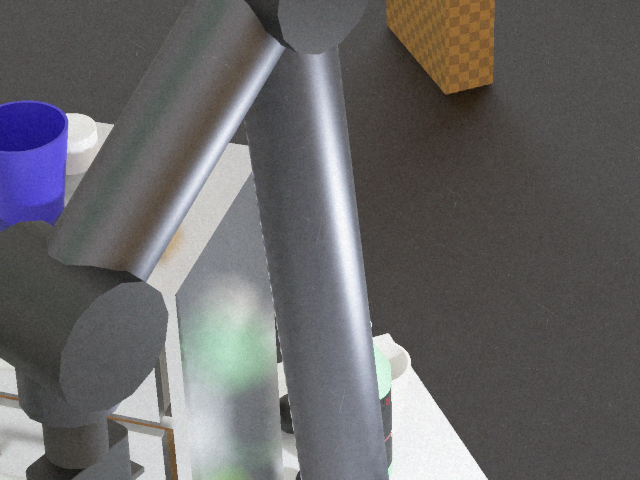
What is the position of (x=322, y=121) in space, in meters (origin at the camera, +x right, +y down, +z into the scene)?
(0.002, -0.086, 1.504)

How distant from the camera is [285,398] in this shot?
2.23 meters

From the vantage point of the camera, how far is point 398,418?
2.24 metres

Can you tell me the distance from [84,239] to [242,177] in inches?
19.36

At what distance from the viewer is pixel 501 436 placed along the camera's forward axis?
3.26 metres

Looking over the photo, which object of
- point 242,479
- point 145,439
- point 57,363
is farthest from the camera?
point 242,479

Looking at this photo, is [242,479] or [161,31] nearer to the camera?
[242,479]

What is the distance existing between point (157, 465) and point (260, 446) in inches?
8.67

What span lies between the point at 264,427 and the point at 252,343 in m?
0.12

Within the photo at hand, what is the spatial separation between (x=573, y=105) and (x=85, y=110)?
94.9 centimetres

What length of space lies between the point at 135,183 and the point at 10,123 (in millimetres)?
470

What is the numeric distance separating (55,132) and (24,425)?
0.879 ft

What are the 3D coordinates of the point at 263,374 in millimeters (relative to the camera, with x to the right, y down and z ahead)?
(-55, 131, 2031)

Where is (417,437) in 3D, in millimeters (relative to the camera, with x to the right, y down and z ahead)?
(105, 212, 2238)

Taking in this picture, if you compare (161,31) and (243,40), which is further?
(161,31)

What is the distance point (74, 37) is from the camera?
4.30 metres

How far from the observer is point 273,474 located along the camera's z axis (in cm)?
212.1

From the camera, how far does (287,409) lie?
2223 millimetres

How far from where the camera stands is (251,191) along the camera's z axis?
1901 millimetres

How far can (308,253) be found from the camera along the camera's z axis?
62.07 inches

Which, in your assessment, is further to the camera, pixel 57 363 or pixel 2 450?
pixel 2 450

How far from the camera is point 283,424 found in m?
2.23

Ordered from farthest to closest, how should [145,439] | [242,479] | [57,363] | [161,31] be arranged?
1. [161,31]
2. [242,479]
3. [145,439]
4. [57,363]
